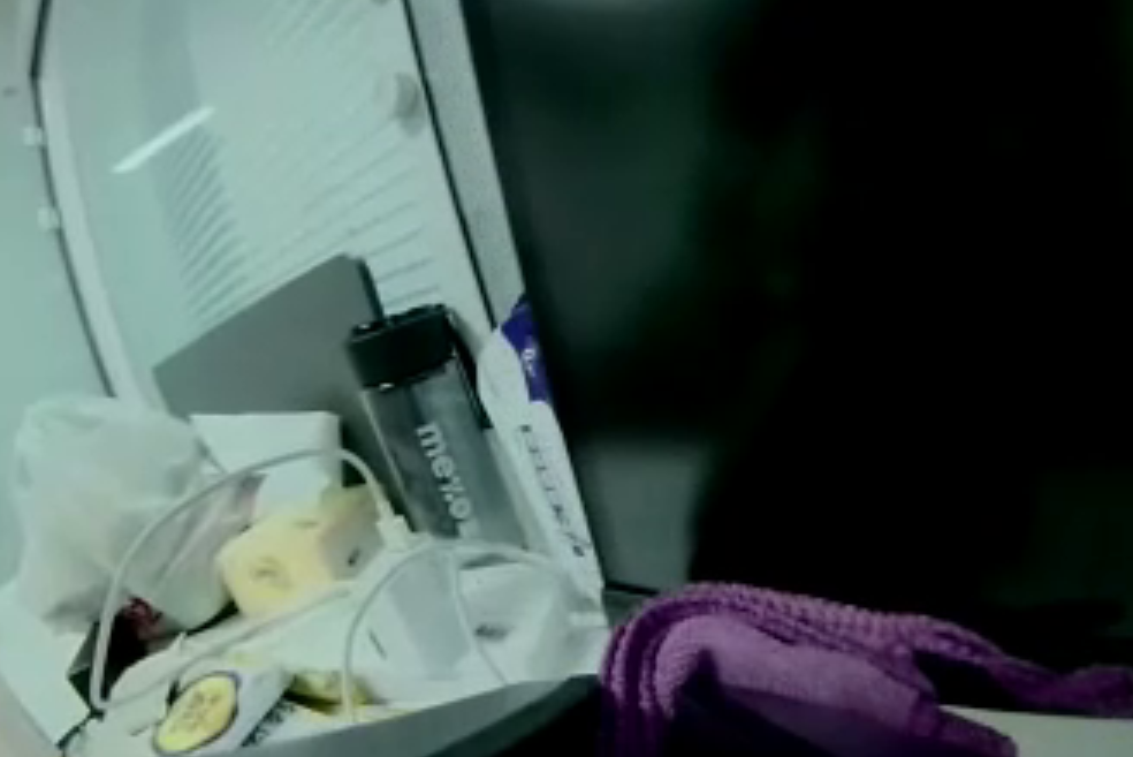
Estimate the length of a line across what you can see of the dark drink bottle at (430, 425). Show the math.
True size: about 15.0 cm
Opposite edges: (394, 316), (467, 536)
Apparent size = sqrt((467 - 394)^2 + (536 - 316)^2) = 232 px
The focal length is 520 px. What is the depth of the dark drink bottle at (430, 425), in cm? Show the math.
Distance = focal length * true size / apparent size = 520 * 15.0 / 232 = 33.6 cm
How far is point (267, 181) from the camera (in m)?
0.396
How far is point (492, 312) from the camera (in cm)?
32.5
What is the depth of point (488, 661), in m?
0.253
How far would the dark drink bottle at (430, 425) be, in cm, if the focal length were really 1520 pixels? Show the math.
Distance = focal length * true size / apparent size = 1520 * 15.0 / 232 = 98.3 cm
